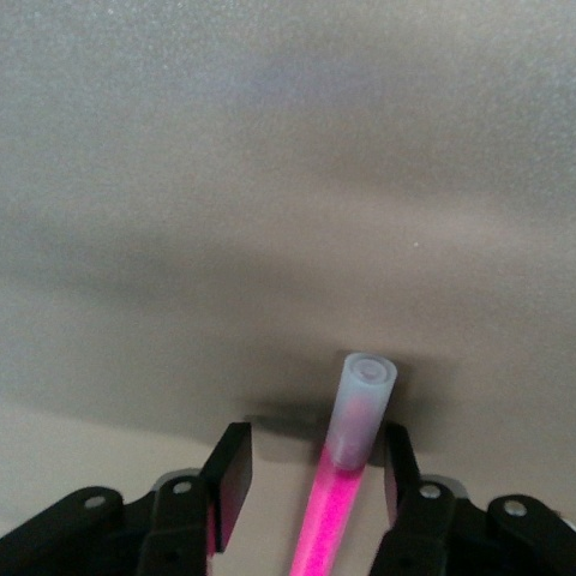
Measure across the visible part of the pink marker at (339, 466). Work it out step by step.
Physical span ~ 1.4 cm
Edge pixels: (320, 462), (361, 472)
Span in pixels = sqrt((361 - 320)**2 + (472 - 462)**2) = 42 px
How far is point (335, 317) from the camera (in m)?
0.133
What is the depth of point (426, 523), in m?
0.099
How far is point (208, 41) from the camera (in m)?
0.102
